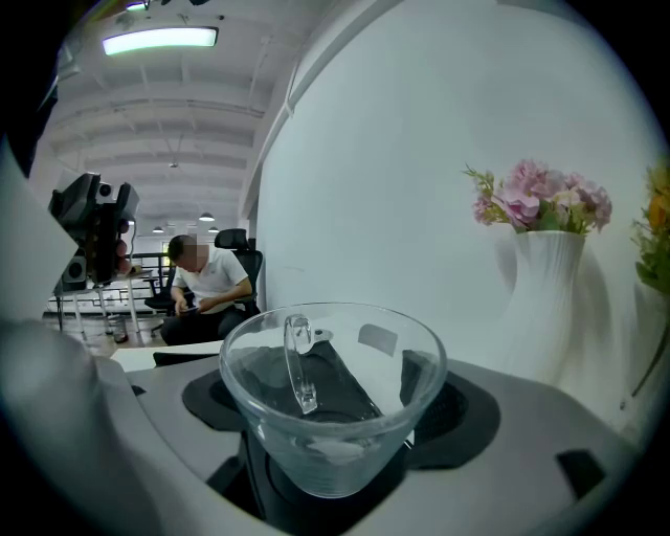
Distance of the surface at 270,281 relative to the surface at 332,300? approximately 86.0 cm
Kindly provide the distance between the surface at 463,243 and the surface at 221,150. approximately 497.0 cm
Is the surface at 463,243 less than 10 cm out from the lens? no
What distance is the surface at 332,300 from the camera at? approximately 50.3 cm
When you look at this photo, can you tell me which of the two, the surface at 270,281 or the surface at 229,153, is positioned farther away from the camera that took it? the surface at 229,153
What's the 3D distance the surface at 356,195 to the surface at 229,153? approximately 473.7 cm
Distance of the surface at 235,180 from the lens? approximately 418.5 cm
